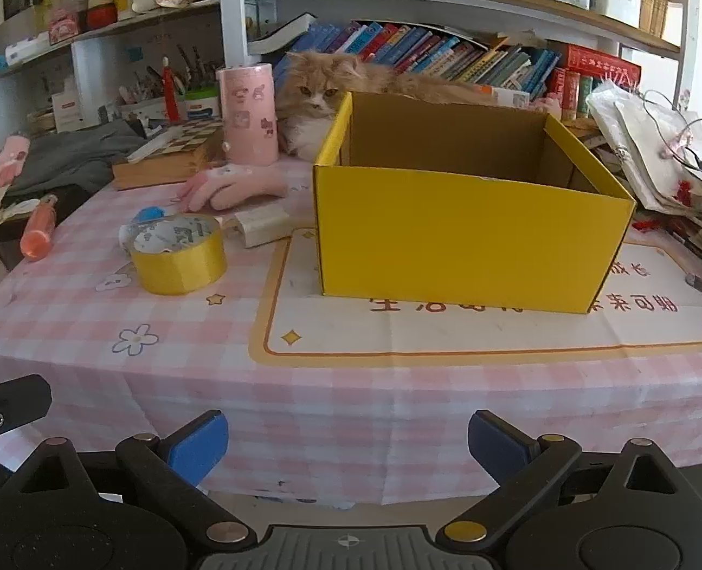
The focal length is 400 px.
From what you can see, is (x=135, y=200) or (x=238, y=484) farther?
(x=135, y=200)

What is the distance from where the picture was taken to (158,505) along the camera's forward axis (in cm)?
5.9

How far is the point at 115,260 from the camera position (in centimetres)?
38.6

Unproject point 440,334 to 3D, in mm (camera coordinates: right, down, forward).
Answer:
(67, 36, 297)

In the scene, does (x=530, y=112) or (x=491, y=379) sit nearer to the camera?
(x=491, y=379)

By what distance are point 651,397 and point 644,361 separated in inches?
1.26

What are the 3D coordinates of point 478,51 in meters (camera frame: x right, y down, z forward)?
(0.257, -0.479, 0.696)

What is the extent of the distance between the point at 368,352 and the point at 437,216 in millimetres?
106

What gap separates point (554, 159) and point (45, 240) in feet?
1.98

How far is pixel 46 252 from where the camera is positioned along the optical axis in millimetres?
401

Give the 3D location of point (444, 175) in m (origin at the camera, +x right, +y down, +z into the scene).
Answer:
(0.060, -0.071, 0.250)

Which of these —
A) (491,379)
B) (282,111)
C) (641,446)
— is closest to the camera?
(641,446)

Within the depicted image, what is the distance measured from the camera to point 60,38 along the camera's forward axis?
0.63 meters

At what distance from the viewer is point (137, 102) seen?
822 millimetres

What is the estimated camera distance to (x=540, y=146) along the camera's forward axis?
0.43m

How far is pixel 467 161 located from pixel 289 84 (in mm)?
312

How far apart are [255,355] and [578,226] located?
0.833ft

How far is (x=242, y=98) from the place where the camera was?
53.0 centimetres

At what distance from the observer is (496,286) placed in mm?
310

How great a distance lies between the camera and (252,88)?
1.726ft

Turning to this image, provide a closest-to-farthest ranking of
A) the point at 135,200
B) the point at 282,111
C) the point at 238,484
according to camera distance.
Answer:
the point at 238,484, the point at 135,200, the point at 282,111

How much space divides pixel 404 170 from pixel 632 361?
9.37 inches

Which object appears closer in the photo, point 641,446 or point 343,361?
point 641,446
